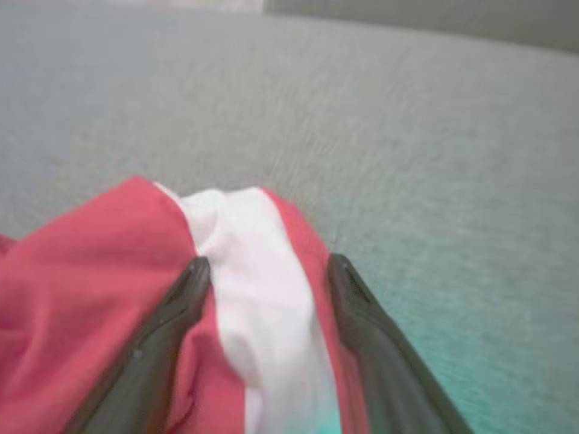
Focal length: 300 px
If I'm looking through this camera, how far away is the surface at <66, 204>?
about 15.1 cm
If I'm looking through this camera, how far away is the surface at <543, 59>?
about 16.6 cm
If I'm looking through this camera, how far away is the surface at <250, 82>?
about 17.9 cm
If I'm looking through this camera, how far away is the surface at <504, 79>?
about 16.1 cm
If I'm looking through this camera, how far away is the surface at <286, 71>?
about 18.1 cm
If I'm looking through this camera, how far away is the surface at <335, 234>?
about 12.4 cm
